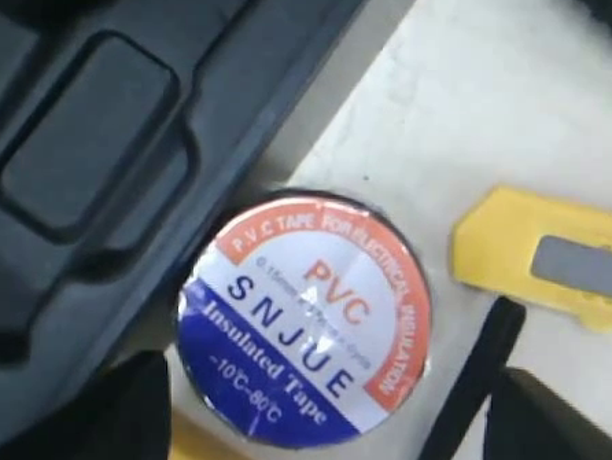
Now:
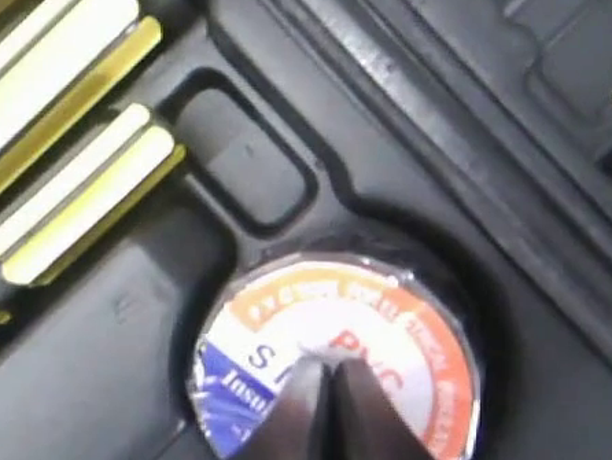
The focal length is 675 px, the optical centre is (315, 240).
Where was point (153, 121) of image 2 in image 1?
out of view
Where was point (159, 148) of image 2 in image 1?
out of view
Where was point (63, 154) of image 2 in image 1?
out of view
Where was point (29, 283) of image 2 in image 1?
out of view
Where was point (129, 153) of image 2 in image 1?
out of view
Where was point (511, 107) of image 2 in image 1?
out of view
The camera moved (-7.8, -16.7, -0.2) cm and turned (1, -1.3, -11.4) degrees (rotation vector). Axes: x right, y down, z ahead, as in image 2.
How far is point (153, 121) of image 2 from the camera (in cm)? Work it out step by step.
Same point in image 1: out of view, so can't triangulate
Depth by eye ~ 12.9 cm
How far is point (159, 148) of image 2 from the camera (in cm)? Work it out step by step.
Same point in image 1: out of view, so can't triangulate
Depth by eye ~ 12.8 cm
